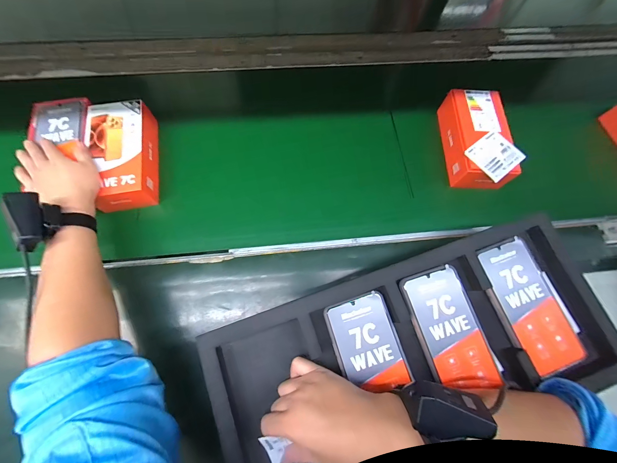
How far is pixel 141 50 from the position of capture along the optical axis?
571mm

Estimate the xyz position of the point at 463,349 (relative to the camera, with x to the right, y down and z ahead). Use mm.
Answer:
(191, 145, 323)

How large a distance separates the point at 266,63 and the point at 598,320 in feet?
2.42

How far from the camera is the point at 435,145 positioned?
0.53m

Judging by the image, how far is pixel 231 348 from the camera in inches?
12.87

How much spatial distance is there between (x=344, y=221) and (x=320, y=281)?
271mm

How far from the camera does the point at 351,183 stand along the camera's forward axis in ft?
2.12

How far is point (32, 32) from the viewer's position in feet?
2.79

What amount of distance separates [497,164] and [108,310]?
62.7 centimetres

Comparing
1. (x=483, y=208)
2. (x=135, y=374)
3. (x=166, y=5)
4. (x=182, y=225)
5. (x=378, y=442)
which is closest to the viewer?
(x=378, y=442)

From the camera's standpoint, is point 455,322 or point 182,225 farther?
point 182,225

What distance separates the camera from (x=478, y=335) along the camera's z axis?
1.077 feet

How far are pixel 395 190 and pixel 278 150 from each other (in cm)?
34.6

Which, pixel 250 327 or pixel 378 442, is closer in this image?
pixel 378 442

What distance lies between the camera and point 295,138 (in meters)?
0.70

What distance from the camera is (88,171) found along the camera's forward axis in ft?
1.28

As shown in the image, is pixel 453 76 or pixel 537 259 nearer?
pixel 537 259

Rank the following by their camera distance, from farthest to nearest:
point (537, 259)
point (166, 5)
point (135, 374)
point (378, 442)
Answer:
point (166, 5)
point (537, 259)
point (135, 374)
point (378, 442)

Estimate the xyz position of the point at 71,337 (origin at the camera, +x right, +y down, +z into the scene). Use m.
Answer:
(-0.264, 0.118, 0.292)

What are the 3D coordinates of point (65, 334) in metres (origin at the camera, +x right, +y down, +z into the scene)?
(-0.268, 0.113, 0.290)

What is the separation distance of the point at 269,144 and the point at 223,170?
0.15m

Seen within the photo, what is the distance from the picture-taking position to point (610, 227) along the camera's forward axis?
44.9 centimetres

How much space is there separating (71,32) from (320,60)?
917 mm
